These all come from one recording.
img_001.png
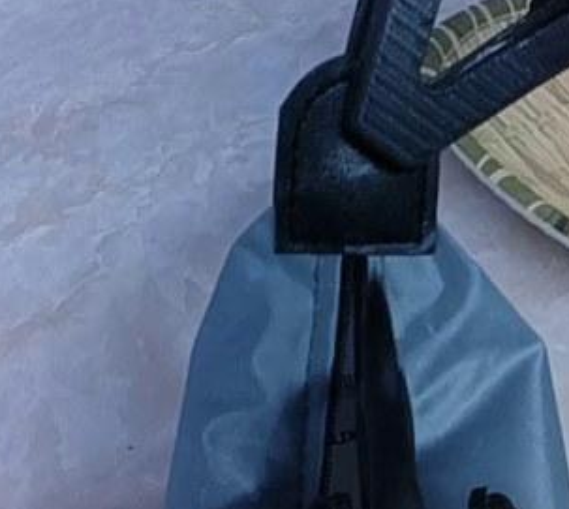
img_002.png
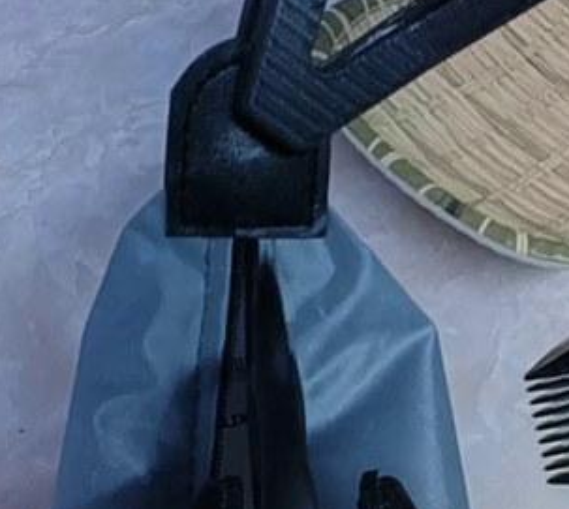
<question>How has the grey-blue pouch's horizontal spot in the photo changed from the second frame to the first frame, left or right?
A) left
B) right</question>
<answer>B)</answer>
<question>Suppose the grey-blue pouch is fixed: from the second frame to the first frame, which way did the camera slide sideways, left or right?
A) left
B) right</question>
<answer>A)</answer>
